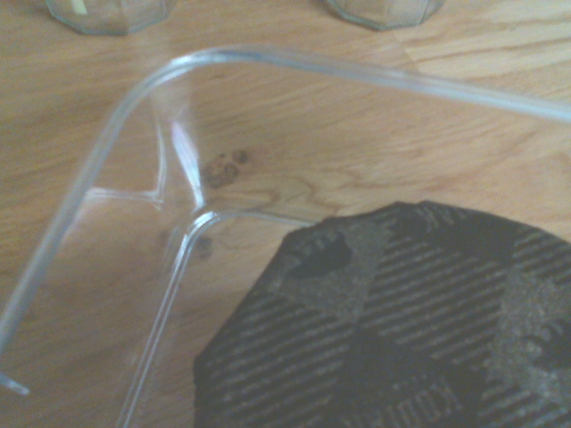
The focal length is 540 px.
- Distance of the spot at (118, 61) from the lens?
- ~0.288 meters
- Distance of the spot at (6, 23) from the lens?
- ~0.295 meters
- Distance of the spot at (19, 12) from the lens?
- ~0.301 meters
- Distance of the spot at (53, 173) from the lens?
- ~0.248 meters
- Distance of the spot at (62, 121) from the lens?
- ~0.264 meters
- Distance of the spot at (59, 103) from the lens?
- ~0.270 meters
